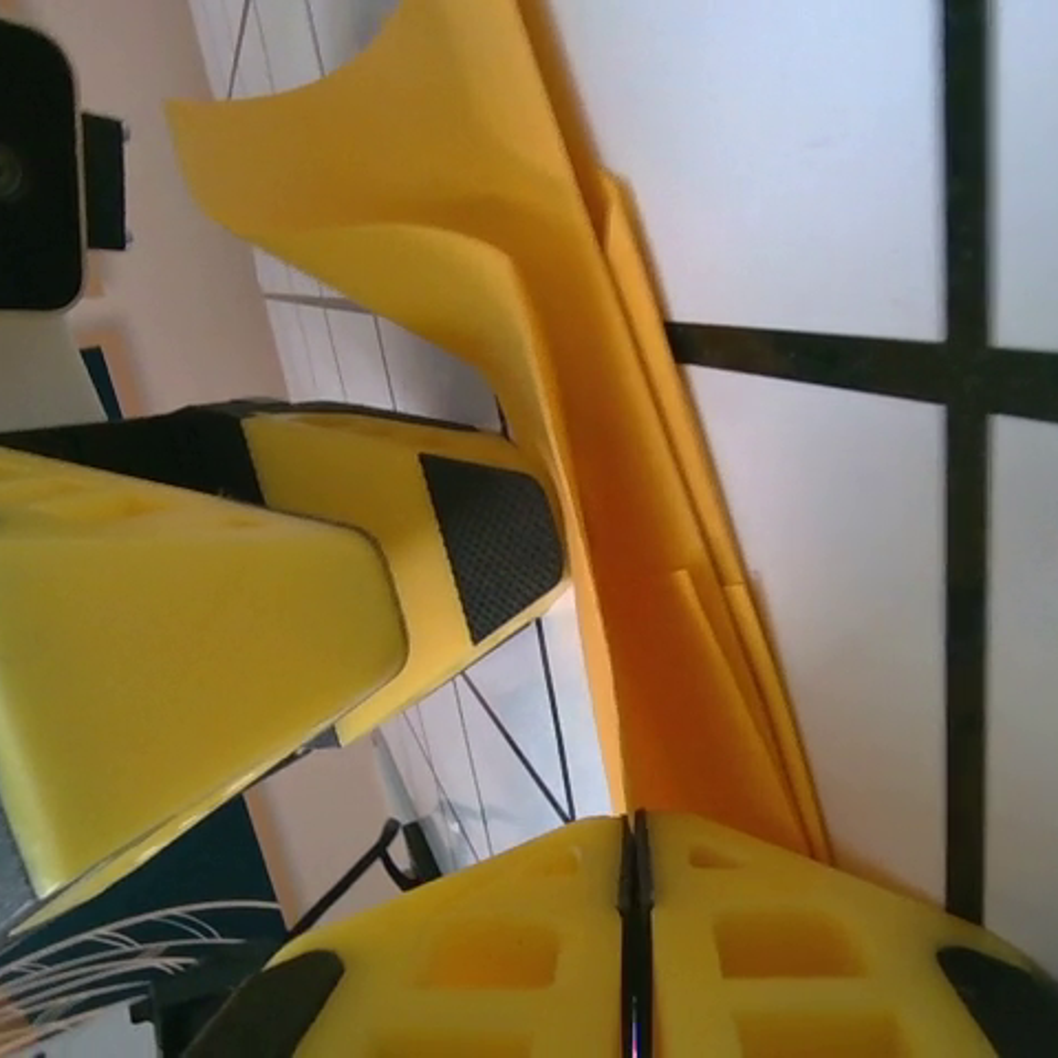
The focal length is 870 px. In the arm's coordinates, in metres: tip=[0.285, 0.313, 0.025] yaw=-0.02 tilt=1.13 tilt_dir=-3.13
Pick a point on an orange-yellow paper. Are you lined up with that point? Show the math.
Orange-yellow paper: pixel (411, 177)
Going straight down, the gripper lands at: (748, 816)
Gap right in the image ≈ -0.065 m
Gap up in the image ≈ 0.063 m
Image right, in the arm's axes = (cos(yaw), sin(yaw)) = (cos(-0.02), sin(-0.02)) = (1.000, -0.020)
Image up, in the arm's axes = (-sin(yaw), cos(yaw)) = (0.020, 1.000)
Move = gap right · image right + gap up · image up = -0.065 · (1.000, -0.020) + 0.063 · (0.020, 1.000) = (-0.064, 0.064) m
Target = tip + move = (0.285, 0.313) + (-0.064, 0.064) = (0.221, 0.377) m
Length of the move = √((-0.064)² + 0.064²) = 0.091 m
Lined up (within 0.02 m)? 0.091 ≥ 0.02, so no
